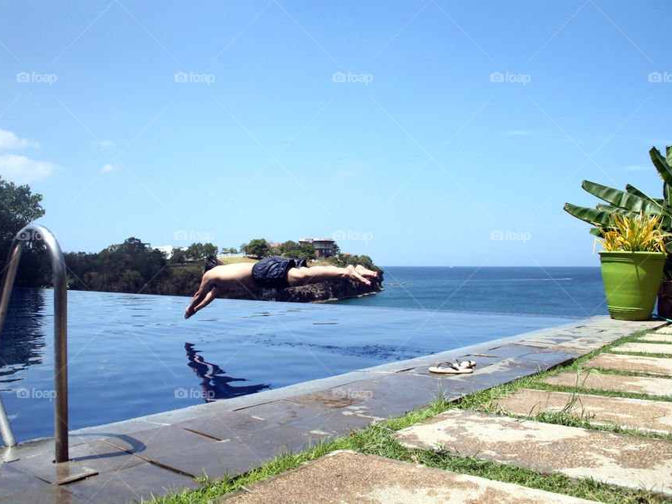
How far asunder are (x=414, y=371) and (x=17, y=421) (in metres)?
2.66

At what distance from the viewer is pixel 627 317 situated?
6934 mm

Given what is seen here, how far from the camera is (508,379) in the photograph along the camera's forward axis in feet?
10.6

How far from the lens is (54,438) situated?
1957mm

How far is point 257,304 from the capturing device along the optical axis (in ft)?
37.6

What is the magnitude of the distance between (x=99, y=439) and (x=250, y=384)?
70.3 inches

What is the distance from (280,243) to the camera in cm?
3798

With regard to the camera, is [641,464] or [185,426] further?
[185,426]

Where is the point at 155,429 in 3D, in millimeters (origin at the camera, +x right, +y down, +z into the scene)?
(-823, 811, 2156)

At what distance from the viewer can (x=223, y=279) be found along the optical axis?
516 centimetres

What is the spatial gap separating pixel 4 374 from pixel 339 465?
157 inches

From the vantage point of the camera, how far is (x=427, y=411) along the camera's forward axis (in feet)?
7.95

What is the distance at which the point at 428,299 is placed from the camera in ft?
223

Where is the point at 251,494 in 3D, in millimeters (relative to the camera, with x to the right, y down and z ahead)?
(-269, 773, 1500)

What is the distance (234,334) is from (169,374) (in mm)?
2474

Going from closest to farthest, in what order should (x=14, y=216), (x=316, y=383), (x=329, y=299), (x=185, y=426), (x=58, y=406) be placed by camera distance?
(x=58, y=406), (x=185, y=426), (x=316, y=383), (x=14, y=216), (x=329, y=299)

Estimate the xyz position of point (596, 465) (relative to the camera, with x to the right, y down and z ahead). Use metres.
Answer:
(0.97, 0.80, 1.76)

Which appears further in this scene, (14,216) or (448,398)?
(14,216)

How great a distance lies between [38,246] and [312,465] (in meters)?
1.84

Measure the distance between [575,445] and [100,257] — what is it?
66.8 feet

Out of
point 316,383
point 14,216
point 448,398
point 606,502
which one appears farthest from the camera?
point 14,216

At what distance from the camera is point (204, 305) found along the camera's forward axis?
550cm

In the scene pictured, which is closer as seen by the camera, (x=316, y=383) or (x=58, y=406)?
(x=58, y=406)
